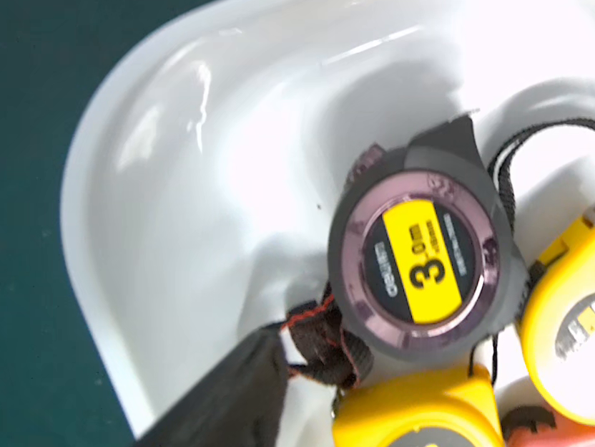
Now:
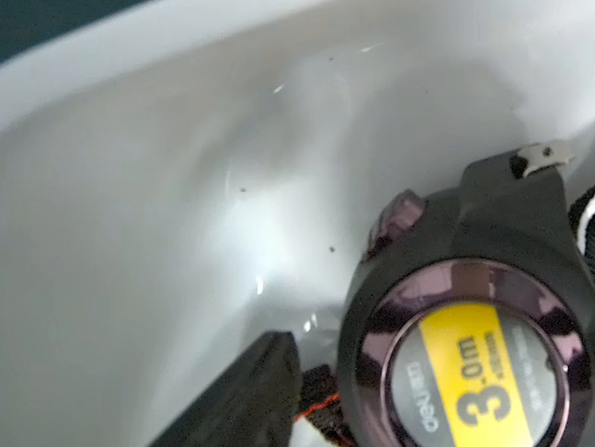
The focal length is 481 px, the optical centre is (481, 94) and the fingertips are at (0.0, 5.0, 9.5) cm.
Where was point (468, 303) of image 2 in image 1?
[414, 200]
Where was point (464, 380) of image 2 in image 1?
[414, 256]
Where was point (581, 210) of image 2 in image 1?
[494, 162]
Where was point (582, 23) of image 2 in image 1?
[490, 32]
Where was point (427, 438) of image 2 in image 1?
[389, 301]
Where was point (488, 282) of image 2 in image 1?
[427, 185]
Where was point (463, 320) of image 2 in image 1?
[411, 212]
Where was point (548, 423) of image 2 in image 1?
[470, 282]
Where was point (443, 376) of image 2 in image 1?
[400, 253]
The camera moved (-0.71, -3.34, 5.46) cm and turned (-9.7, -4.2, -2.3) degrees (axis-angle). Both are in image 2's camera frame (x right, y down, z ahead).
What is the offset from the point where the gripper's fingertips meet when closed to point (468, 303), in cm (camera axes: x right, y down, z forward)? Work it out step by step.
In image 1: (414, 200)
Lens distortion: small
Corrected for the turn = (414, 200) rotated by (9.7, 4.2, 2.3) degrees = (448, 114)
Shift in y = 114 - 303 = -189 px
Pixels from centre = 114 - 94 = 20 px
Depth = (focal length · move down - pixels from centre · move ahead) / shift = (481 · (-3.34) - 20 · 5.46) / (-189) = (-1606.54 - 109.2) / (-189) = -1715.74 / (-189) = 9.1 cm
Right of the camera ≈ -0.2 cm
Down from the camera ≈ 3.7 cm
Offset = (right, down, depth) - fingertips = (-0.2, 3.7, 9.1) - (0.0, 5.0, 9.5) = (-0.2, -1.3, -0.4) cm
Between the fingers? maybe
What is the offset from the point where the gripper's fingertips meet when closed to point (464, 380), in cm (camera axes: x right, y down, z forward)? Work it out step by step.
In image 1: (414, 256)
Lens distortion: small
Corrected for the turn = (414, 256) rotated by (9.7, 4.2, 2.3) degrees = (447, 167)
Shift in y = 167 - 380 = -213 px
Pixels from centre = 167 - 94 = 73 px
Depth = (focal length · move down - pixels from centre · move ahead) / shift = (481 · (-3.34) - 73 · 5.46) / (-213) = (-1606.54 - 398.58) / (-213) = -2005.12 / (-213) = 9.4 cm
Right of the camera ≈ -0.3 cm
Down from the camera ≈ 5.3 cm
Offset = (right, down, depth) - fingertips = (-0.3, 5.3, 9.4) - (0.0, 5.0, 9.5) = (-0.3, 0.3, -0.1) cm
Between the fingers? yes
